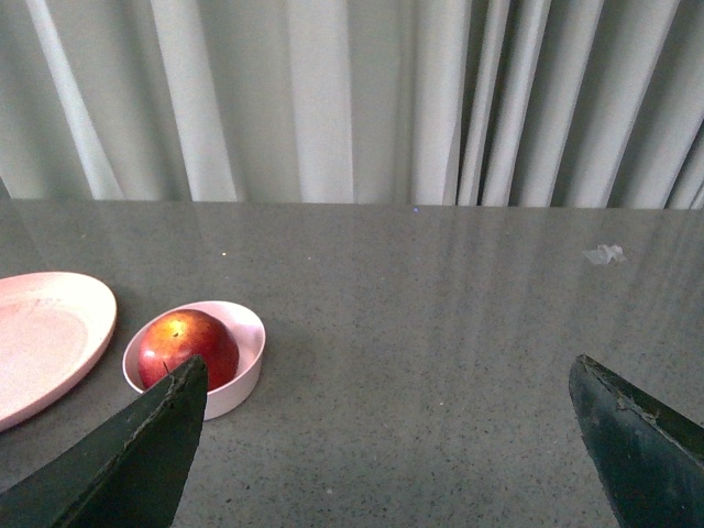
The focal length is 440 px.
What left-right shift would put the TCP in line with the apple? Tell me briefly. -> From here, 0.143m left.
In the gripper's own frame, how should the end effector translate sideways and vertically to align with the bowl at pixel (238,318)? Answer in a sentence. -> It's 0.122m left and 0.188m down in the gripper's frame.
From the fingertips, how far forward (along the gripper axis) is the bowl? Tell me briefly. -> Estimated 0.273m.
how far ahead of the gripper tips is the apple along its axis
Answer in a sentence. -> That'd be 0.206m.
